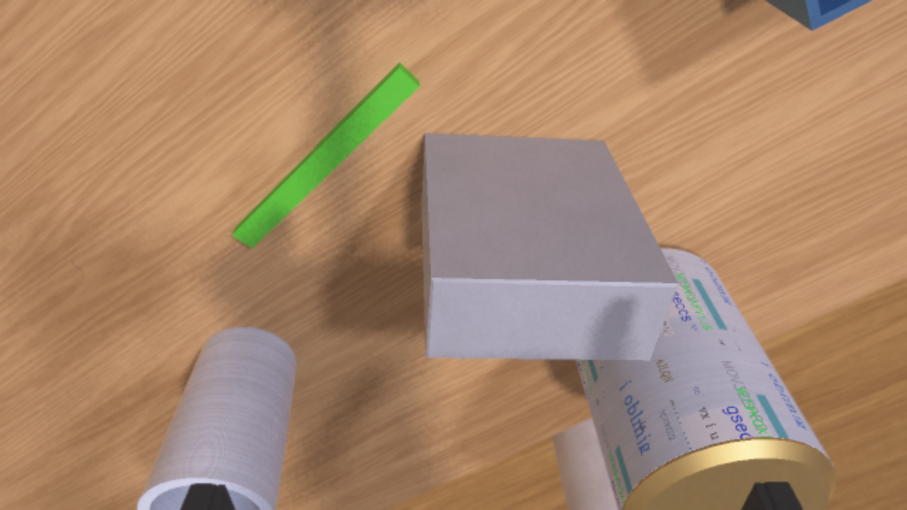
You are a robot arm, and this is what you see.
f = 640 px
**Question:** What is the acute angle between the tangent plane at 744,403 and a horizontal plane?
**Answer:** 90 degrees

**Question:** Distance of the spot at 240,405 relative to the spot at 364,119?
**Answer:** 130 millimeters

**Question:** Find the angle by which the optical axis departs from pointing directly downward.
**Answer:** 37 degrees

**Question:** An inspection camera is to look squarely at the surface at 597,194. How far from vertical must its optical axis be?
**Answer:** 90 degrees

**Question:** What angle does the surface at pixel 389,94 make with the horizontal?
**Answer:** 0 degrees

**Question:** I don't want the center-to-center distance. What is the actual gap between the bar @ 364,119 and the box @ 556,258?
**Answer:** 16 millimeters

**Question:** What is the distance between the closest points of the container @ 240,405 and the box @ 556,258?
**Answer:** 101 millimeters

